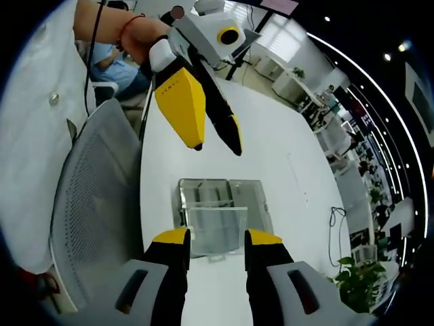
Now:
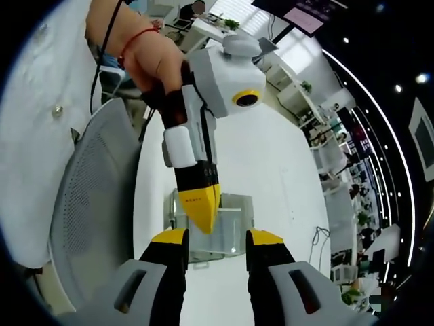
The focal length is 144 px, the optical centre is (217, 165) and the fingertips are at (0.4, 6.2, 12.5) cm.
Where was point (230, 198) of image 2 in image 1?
[240, 185]
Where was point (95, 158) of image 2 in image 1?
[96, 156]
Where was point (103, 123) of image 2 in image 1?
[101, 123]
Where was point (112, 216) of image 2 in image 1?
[118, 215]
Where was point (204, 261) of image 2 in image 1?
[219, 254]
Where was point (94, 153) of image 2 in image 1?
[94, 151]
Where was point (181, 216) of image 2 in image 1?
[190, 209]
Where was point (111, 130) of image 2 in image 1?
[110, 129]
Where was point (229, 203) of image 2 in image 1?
[238, 191]
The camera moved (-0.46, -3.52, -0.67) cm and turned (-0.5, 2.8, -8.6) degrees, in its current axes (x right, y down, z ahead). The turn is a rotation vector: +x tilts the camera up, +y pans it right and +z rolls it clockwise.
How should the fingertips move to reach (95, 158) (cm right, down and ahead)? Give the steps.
Same point in image 1: (96, 156)
Lens distortion: too large to triangulate
Depth by eye ≈ 17.4 cm
Right of the camera ≈ -20.3 cm
Down from the camera ≈ -1.2 cm
From the fingertips = (right, down, depth) − fingertips = (-20.3, -1.2, 17.4) − (0.4, 6.2, 12.5) = (-20.7, -7.4, 4.9) cm
Between the fingers? no
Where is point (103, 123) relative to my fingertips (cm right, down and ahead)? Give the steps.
Same point in image 1: (101, 123)
Lens distortion: too large to triangulate
Depth by eye ≈ 17.5 cm
Right of the camera ≈ -18.9 cm
Down from the camera ≈ -7.0 cm
From the fingertips = (right, down, depth) − fingertips = (-18.9, -7.0, 17.5) − (0.4, 6.2, 12.5) = (-19.3, -13.2, 5.0) cm
Between the fingers? no
